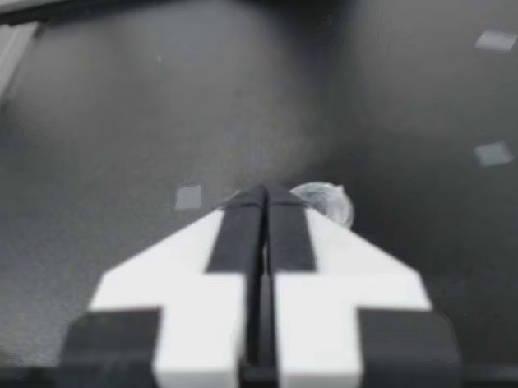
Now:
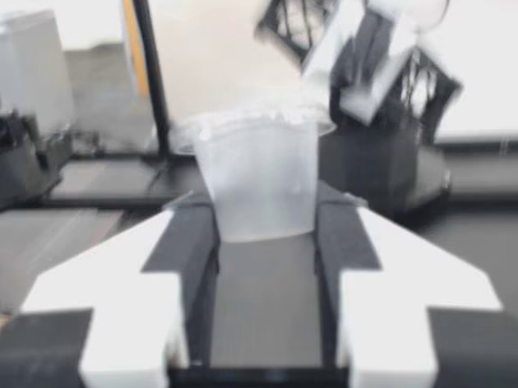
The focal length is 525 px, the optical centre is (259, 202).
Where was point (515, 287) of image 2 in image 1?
[459, 20]
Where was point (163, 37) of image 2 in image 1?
out of view
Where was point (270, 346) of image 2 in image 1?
[213, 127]
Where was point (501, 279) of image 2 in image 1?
[445, 15]
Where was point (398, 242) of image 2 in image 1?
on the gripper
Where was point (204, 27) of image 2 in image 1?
out of view
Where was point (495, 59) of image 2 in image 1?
out of view
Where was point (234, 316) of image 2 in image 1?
[173, 105]
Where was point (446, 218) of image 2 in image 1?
out of view
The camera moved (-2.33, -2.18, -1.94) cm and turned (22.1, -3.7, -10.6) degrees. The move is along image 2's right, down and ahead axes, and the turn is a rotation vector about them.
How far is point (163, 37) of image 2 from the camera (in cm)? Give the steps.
Same point in image 1: out of view, so can't triangulate
Depth ≈ 87.8 cm
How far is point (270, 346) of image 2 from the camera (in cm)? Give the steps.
Same point in image 1: (213, 127)
Lens distortion: small
With the camera's turn undone = (213, 127) rotated by (-22.1, 3.7, 10.6) degrees = (242, 327)
Shift in x = 242 - 270 = -28 px
Pixels from centre = 242 - 259 = -17 px
Depth = (focal length * move right - pixels from centre * move ahead) / shift = (525 * (-2.33) - (-17) * (-1.94)) / (-28) = (-1223.25 - 32.98) / (-28) = -1256.23 / (-28) = 44.9 cm
